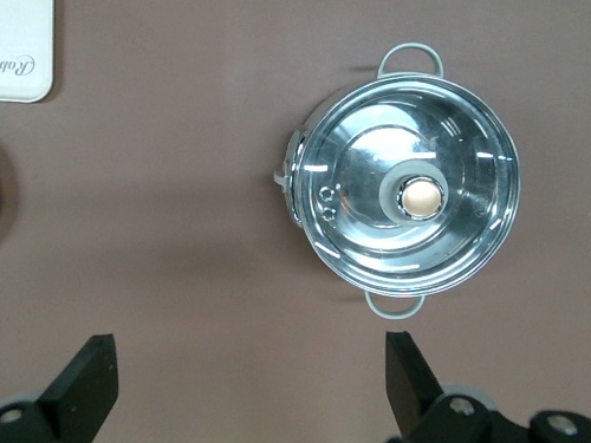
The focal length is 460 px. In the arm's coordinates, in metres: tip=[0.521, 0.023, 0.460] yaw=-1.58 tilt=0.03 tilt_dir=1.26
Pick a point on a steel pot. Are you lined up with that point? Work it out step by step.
Steel pot: at (398, 177)
Where the gripper would land: (281, 182)
Gap right in the picture ≈ 0.120 m
Gap up in the picture ≈ 0.024 m
Picture right, in the arm's axes = (cos(yaw), sin(yaw)) = (cos(-1.58), sin(-1.58)) = (-0.009, -1.000)
Picture up, in the arm's axes = (-sin(yaw), cos(yaw)) = (1.000, -0.009)
Move = gap right × picture right + gap up × picture up = 0.120 × (-0.009, -1.000) + 0.024 × (1.000, -0.009) = (0.023, -0.120) m
Goal = tip + move = (0.521, 0.023) + (0.023, -0.120) = (0.544, -0.097) m
Length of the move = √(0.023² + (-0.120)²) = 0.122 m
Lined up (within 0.02 m)? 0.122 ≥ 0.02, so no
